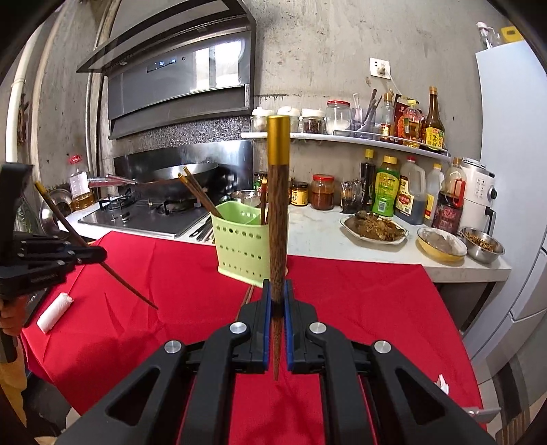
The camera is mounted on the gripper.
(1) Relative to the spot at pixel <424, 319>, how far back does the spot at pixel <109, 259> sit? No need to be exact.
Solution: 0.15 m
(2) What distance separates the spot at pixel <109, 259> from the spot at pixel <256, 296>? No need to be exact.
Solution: 0.43 m
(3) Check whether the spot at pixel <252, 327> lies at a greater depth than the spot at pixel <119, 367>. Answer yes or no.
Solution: no
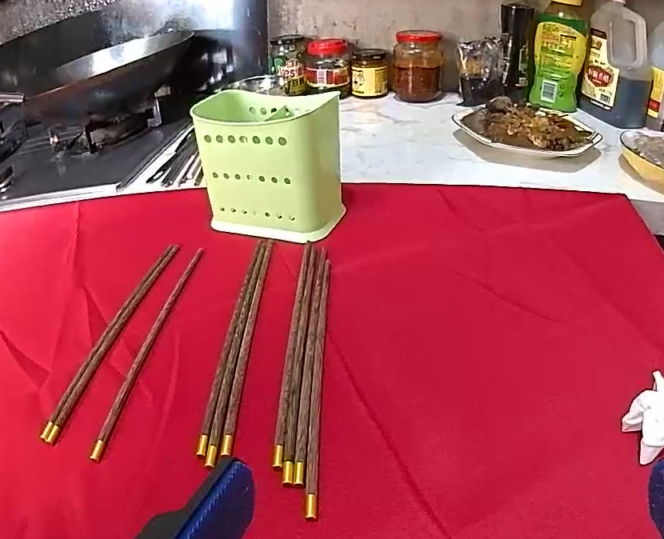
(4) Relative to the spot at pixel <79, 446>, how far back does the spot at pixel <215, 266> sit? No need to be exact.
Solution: 0.16 m
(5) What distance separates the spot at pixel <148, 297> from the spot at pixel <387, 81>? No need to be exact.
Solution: 0.67 m
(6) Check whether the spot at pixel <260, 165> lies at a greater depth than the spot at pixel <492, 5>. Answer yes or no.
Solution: no
